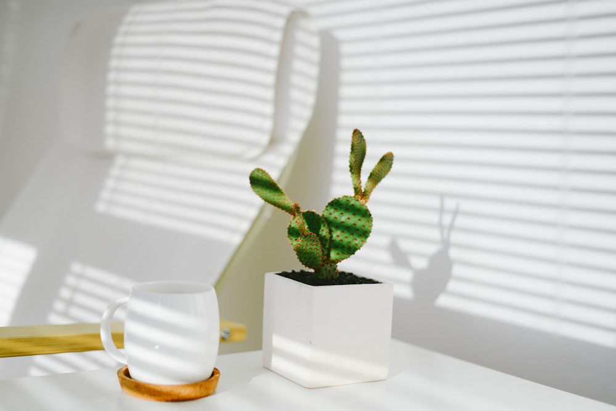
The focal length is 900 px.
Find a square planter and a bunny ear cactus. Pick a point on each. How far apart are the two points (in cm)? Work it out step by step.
Square planter: pixel (327, 331), depth ≈ 94.8 cm
Bunny ear cactus: pixel (334, 218), depth ≈ 95.0 cm
Difference in the image plane ≈ 11.9 cm
Depth difference = 95.0 - 94.8 = 0.2 cm
Straight-line distance = sqrt(difference in the image plane^2 + depth difference^2) = sqrt(11.9^2 + 0.2^2) = 11.9 cm
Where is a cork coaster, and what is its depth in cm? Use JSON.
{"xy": [167, 389], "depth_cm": 88.0}
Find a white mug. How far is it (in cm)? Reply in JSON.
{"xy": [167, 331], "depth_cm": 86.8}
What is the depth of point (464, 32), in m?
1.201
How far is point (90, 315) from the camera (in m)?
1.362
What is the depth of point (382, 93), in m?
1.339
